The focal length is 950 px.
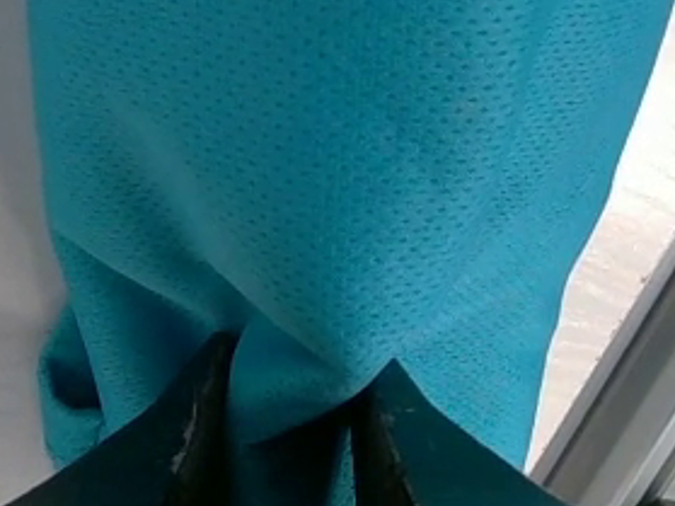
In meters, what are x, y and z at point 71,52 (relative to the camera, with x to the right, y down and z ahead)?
(-0.035, -0.027, 0.123)

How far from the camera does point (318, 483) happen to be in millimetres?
133

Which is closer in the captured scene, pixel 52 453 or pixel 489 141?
pixel 489 141

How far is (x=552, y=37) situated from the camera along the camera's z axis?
118 millimetres

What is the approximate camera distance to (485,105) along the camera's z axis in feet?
0.360

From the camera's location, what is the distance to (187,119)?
116 millimetres

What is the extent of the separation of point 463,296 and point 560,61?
40mm

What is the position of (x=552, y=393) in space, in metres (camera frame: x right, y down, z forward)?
(0.052, 0.033, 0.234)

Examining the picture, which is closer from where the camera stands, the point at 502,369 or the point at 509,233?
the point at 509,233

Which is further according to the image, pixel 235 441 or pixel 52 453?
pixel 52 453

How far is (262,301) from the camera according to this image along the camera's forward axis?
12.2 centimetres

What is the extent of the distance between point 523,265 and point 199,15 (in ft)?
0.239

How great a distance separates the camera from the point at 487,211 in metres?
0.126

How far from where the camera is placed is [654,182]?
0.217 metres

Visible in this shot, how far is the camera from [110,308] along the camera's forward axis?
0.149m

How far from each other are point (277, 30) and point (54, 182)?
4.8cm

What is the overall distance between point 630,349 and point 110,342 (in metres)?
0.168

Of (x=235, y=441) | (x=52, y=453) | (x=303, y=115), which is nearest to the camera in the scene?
(x=303, y=115)

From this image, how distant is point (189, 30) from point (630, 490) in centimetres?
21.2

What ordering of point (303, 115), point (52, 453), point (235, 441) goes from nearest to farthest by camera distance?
point (303, 115) → point (235, 441) → point (52, 453)

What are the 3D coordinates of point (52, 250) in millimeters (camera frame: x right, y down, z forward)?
(-45, -1, 149)

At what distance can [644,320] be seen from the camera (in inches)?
10.55

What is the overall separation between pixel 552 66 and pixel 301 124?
35mm
